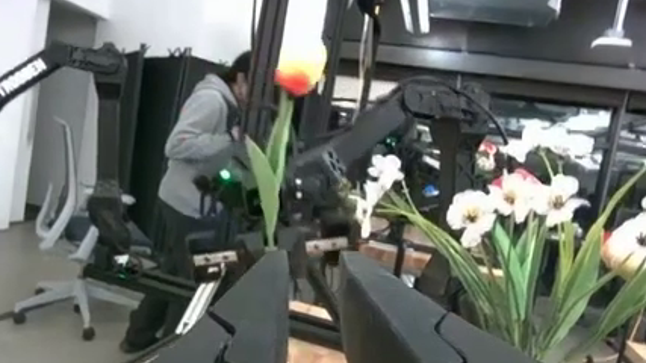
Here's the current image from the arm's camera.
Need depth of the surface at (543, 111) from the camera.
4.62m

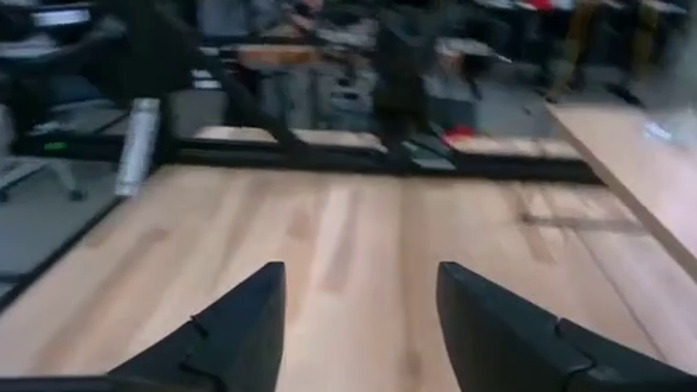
Need depth of the surface at (215, 154) from the camera.
0.73m

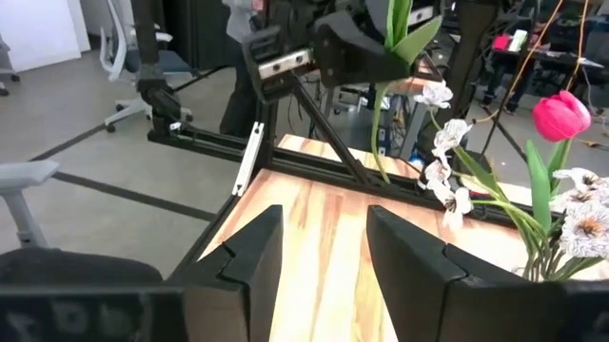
Need depth of the surface at (181, 192) from the camera.
1.86m

